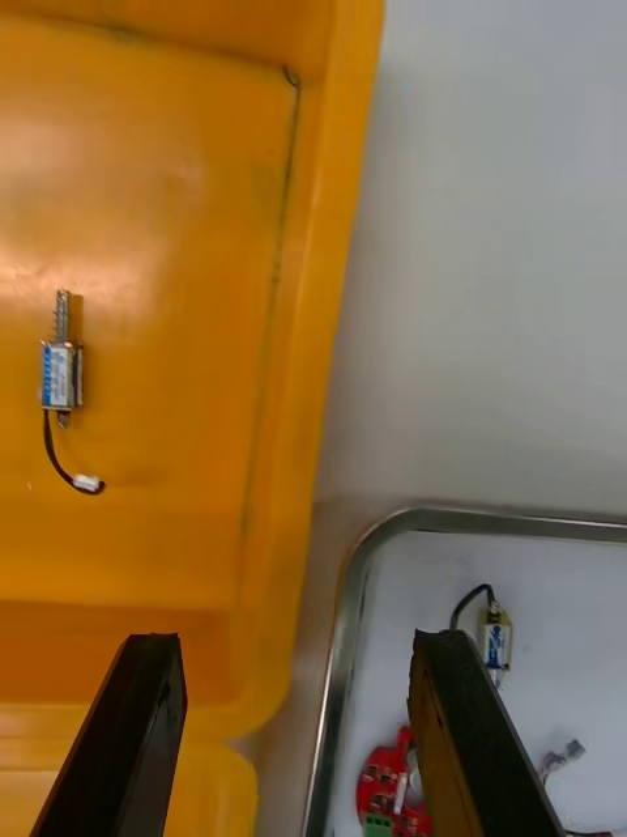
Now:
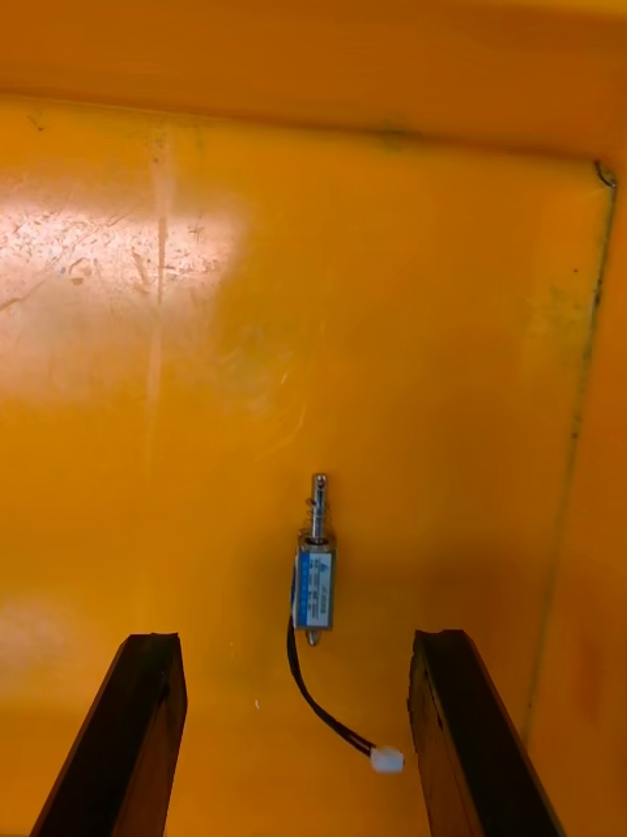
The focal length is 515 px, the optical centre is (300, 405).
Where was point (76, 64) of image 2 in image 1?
out of view
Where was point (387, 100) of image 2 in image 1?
out of view
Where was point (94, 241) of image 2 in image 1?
out of view
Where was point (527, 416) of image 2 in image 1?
[235, 262]
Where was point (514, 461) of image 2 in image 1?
[226, 296]
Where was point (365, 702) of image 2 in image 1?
[115, 485]
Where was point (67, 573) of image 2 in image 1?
out of view
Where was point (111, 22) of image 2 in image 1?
out of view
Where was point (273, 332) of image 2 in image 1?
[32, 183]
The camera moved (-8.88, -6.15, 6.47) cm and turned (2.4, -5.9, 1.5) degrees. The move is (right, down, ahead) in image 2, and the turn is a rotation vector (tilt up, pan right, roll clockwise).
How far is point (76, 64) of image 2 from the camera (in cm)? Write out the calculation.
In image 1: out of view, so can't triangulate
Depth ~ 14.7 cm
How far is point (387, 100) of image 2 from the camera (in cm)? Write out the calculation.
In image 1: out of view, so can't triangulate
Depth ~ 15.0 cm
